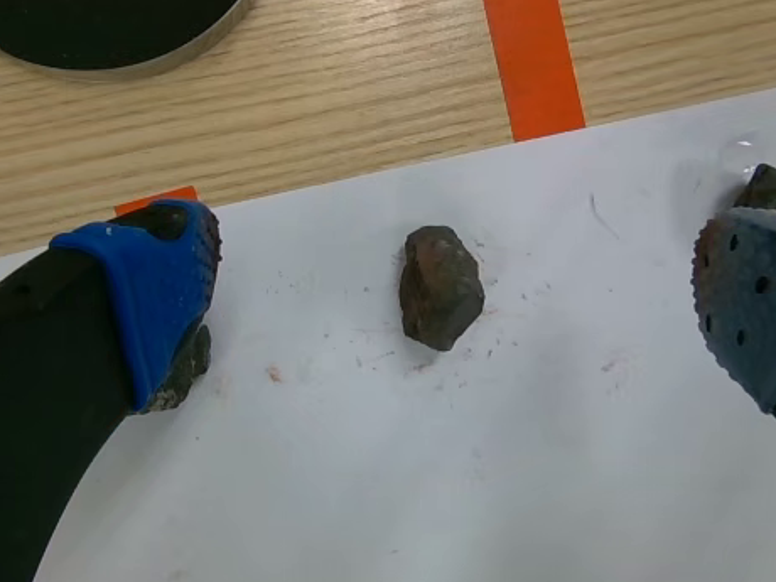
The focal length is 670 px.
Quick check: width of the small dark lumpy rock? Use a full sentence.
For the small dark lumpy rock, the width is 21 mm.

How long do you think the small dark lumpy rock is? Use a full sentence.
At its longest, the small dark lumpy rock measures roughly 30 mm.

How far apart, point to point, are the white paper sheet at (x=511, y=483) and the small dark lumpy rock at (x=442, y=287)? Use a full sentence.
Between the white paper sheet and the small dark lumpy rock, the distance is 61 mm.

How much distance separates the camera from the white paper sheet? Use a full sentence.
As far as I can tell, the white paper sheet is 172 mm from the camera.

